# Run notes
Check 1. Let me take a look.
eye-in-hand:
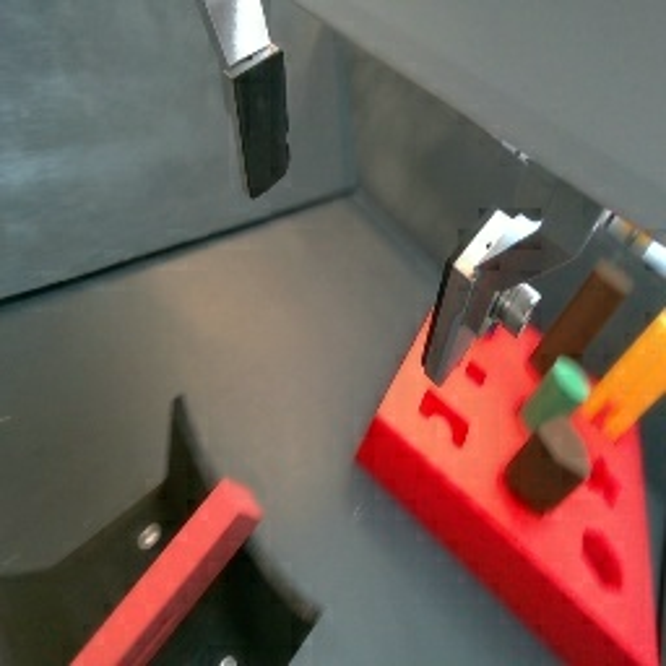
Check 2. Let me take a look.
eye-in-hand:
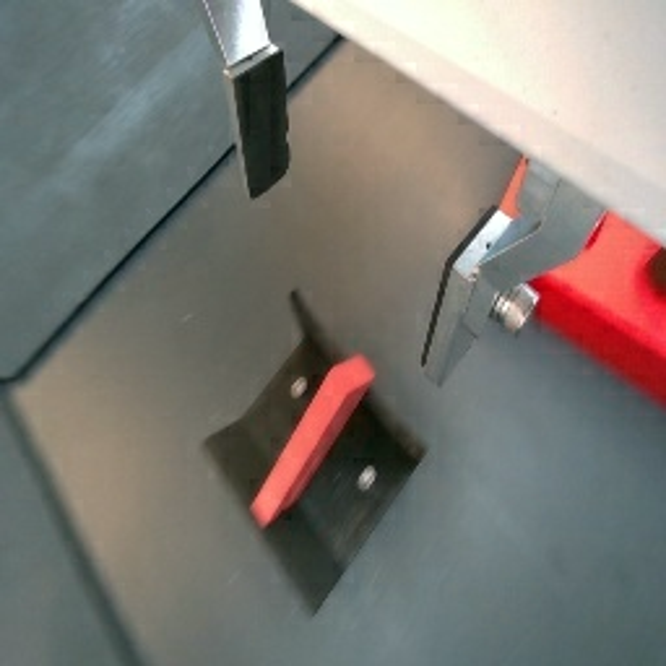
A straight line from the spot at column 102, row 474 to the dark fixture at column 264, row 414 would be 14.2 centimeters long.
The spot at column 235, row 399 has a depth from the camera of 34.3 centimeters.
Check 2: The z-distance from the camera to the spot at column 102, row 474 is 33.7 centimeters.
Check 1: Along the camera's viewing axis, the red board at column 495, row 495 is 30.9 centimeters out.
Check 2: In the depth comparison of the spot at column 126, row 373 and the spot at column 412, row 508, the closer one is the spot at column 412, row 508.
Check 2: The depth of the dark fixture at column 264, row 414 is 33.0 centimeters.
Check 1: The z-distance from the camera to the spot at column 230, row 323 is 38.4 centimeters.
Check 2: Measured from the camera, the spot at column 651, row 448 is 30.1 centimeters away.
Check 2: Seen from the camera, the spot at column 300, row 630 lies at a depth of 29.3 centimeters.
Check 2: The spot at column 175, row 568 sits 31.2 centimeters from the camera.
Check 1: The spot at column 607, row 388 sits 39.4 centimeters from the camera.
